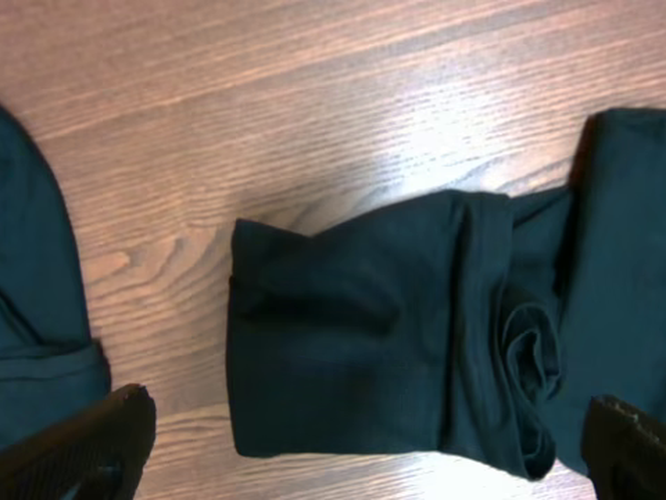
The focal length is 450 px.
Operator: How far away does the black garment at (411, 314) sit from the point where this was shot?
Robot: Around 0.287 metres.
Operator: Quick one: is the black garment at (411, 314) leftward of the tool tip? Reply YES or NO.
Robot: NO.
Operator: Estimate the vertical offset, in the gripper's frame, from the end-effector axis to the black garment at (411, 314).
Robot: Down: 0.091 metres.
